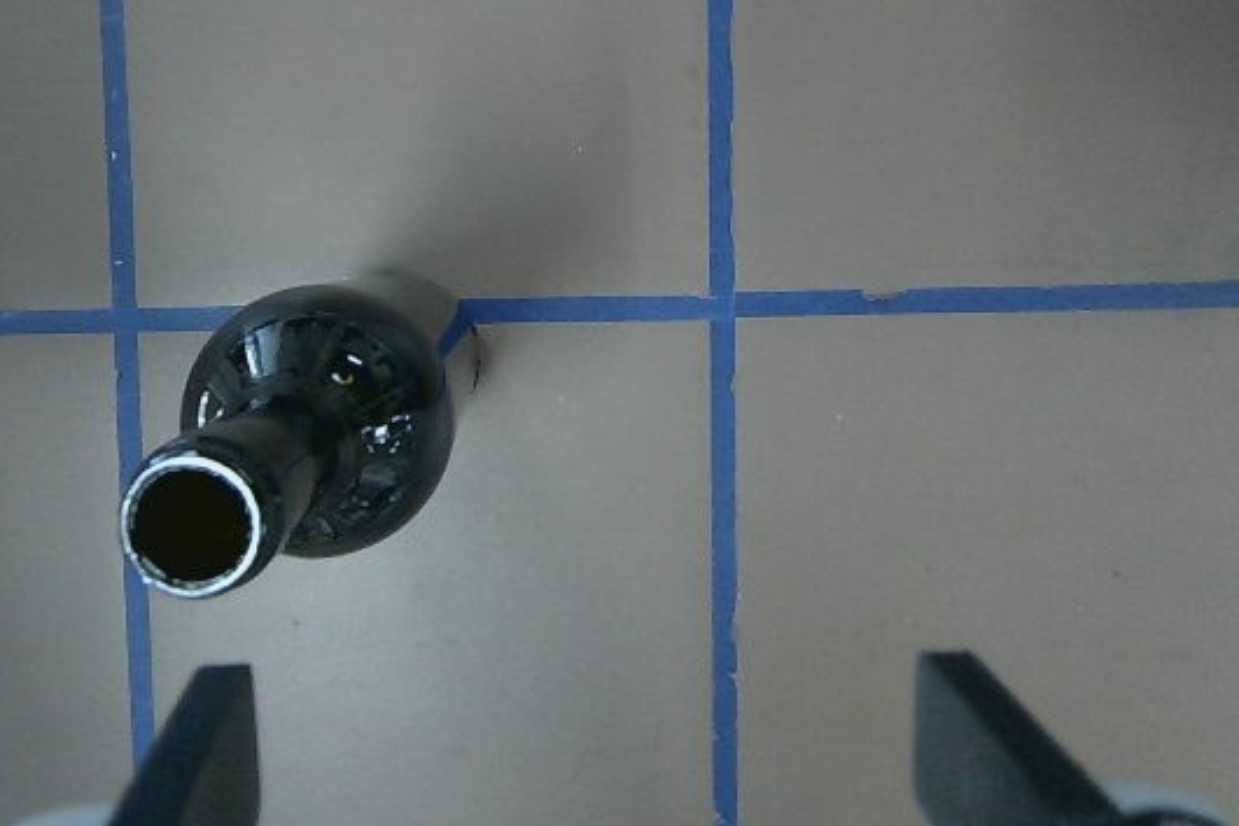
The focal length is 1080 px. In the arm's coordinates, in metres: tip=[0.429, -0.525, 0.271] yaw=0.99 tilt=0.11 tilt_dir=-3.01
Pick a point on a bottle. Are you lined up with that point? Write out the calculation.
Bottle: at (318, 400)
Where the gripper would land: (581, 425)
Error right in the picture ≈ -0.062 m
Error up in the picture ≈ 0.031 m
Picture right, in the arm's axes = (cos(yaw), sin(yaw)) = (cos(0.99), sin(0.99)) = (0.549, 0.836)
Picture up, in the arm's axes = (-sin(yaw), cos(yaw)) = (-0.836, 0.549)
Move = error right × picture right + error up × picture up = -0.062 × (0.549, 0.836) + 0.031 × (-0.836, 0.549) = (-0.060, -0.035) m
New position = tip + move = (0.429, -0.525) + (-0.060, -0.035) = (0.369, -0.560) m
Length of the move = √((-0.060)² + (-0.035)²) = 0.069 m
Lined up (within 0.02 m)? 0.069 ≥ 0.02, so no
